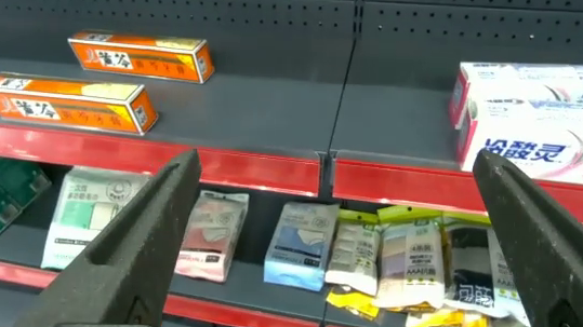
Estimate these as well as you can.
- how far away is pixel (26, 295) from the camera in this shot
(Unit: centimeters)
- 108.8 centimeters.
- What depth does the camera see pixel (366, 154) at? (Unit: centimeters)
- 35.1 centimeters.
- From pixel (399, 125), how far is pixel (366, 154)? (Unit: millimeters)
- 65 millimeters.
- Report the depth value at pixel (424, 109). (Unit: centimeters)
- 40.7 centimeters.
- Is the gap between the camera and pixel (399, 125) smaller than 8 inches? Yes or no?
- No.
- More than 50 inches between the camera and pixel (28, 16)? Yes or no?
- No.
